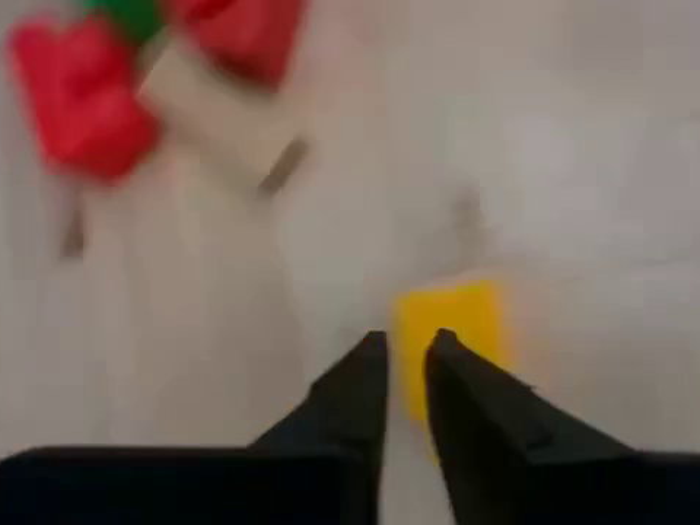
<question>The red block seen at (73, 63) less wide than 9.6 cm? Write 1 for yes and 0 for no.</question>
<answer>1</answer>
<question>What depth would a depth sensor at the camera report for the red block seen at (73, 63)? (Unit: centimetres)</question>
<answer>18.5 cm</answer>
